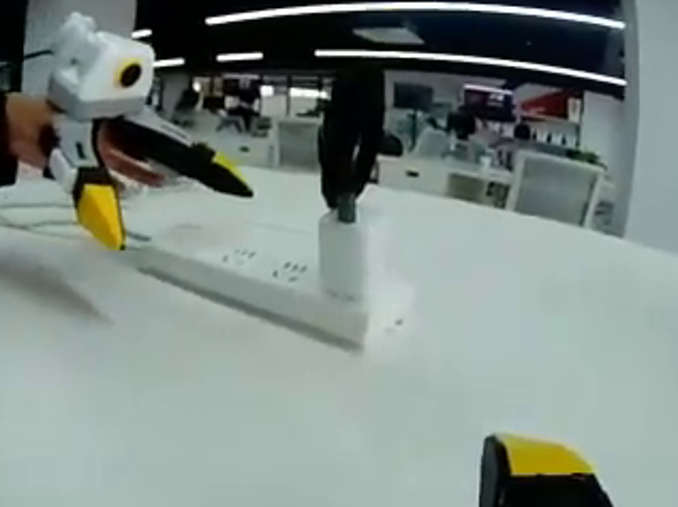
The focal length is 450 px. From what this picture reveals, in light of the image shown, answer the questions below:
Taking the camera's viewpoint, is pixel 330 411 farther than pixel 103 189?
No

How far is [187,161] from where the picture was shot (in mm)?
370

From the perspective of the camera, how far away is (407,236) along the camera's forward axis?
603 millimetres

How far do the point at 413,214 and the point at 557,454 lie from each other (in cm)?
68.3

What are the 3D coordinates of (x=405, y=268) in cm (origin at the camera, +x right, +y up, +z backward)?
(6.9, -1.5, -46.5)

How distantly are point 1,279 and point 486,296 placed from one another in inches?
17.21

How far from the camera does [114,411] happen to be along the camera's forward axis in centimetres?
16.5

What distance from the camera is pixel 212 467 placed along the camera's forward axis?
148 mm

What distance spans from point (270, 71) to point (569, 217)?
13.973 feet

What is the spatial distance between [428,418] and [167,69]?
5680 millimetres

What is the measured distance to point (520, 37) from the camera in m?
4.648

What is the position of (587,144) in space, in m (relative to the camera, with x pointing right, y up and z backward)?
(3.236, 1.319, -5.026)

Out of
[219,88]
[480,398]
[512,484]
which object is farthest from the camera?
[219,88]

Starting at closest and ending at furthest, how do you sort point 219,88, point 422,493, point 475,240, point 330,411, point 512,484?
point 512,484
point 422,493
point 330,411
point 475,240
point 219,88

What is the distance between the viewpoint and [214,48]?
16.475ft

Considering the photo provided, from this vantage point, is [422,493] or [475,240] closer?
[422,493]

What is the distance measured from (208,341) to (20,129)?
9.71 inches

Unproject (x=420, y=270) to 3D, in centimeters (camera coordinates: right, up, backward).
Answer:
(8.6, -1.8, -46.9)

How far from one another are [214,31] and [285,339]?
5616mm

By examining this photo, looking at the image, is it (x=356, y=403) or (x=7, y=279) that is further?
(x=7, y=279)

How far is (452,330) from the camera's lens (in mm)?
348

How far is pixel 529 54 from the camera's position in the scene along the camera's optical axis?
4736mm

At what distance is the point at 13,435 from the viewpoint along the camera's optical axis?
0.128 metres
